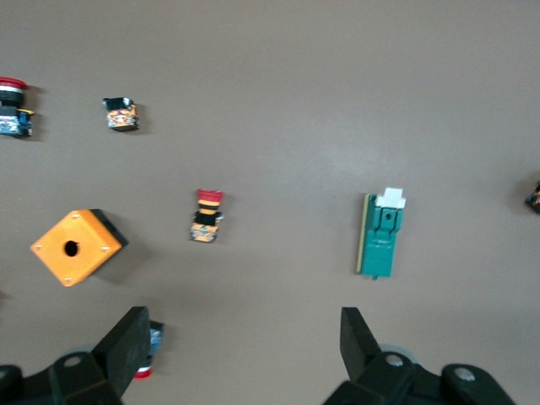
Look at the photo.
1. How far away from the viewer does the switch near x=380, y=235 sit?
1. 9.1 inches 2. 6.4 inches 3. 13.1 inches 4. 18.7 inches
4. 18.7 inches
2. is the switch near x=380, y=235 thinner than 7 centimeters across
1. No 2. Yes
2. Yes
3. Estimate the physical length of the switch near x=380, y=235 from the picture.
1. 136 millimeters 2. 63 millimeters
1. 136 millimeters
